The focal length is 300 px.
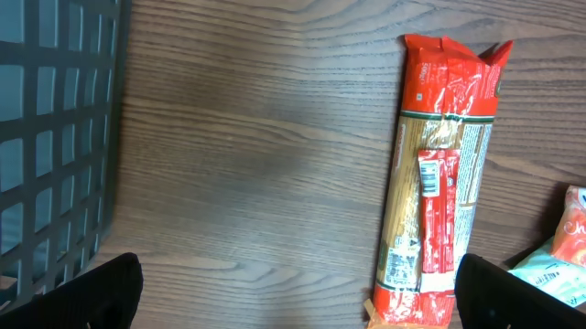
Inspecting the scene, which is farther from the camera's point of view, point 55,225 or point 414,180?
point 414,180

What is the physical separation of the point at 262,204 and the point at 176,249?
0.110 m

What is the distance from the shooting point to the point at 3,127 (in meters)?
0.146

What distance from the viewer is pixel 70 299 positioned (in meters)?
0.067

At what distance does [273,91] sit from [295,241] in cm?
15.9

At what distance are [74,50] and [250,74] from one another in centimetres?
13.2

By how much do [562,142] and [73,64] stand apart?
0.427m

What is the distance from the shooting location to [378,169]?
0.984 feet

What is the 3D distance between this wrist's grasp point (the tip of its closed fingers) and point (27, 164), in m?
0.170

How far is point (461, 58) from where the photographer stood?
24.4 cm

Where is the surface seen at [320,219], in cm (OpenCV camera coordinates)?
(2.7, 5.8, 31.5)

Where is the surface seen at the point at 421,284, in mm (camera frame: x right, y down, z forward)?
(128, 121, 298)

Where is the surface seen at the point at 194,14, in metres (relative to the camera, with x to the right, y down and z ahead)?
(-0.088, -0.133, 0.260)

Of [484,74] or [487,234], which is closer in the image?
[484,74]

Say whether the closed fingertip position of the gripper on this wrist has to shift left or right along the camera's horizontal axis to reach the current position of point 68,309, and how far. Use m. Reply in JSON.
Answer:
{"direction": "left", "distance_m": 0.050}

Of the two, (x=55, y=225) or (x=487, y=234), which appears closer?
(x=55, y=225)

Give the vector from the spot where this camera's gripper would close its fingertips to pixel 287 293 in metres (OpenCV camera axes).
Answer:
(-0.007, 0.114, 0.245)

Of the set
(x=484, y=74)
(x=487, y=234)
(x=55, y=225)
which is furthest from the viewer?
(x=487, y=234)

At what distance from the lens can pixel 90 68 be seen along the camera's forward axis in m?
0.215

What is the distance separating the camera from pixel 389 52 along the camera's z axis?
0.269 m

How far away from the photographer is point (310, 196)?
307 mm

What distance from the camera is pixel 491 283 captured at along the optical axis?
74mm

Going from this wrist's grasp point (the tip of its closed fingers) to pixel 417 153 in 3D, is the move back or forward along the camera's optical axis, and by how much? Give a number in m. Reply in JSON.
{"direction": "forward", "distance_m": 0.166}

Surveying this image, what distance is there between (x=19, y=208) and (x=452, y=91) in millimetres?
311

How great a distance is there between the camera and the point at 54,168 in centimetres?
19.4

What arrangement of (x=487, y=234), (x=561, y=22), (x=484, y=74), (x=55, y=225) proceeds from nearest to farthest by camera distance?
1. (x=55, y=225)
2. (x=484, y=74)
3. (x=561, y=22)
4. (x=487, y=234)

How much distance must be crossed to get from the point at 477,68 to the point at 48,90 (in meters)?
0.305
